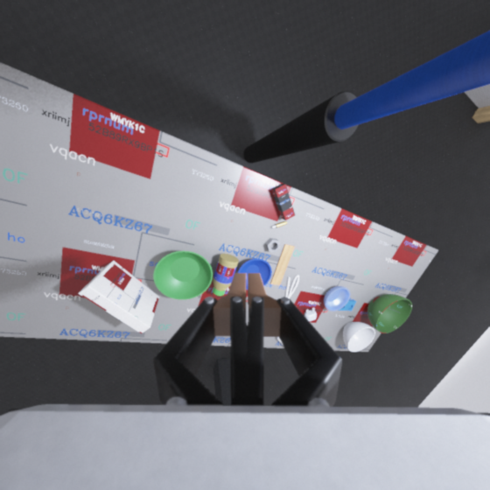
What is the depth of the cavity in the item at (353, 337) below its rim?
~6 centimetres
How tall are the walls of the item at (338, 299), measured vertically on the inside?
~2 centimetres
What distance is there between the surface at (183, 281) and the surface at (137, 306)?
~11 centimetres
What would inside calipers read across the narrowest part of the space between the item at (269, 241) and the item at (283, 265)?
~2 centimetres
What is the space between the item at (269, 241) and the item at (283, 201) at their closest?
~5 centimetres
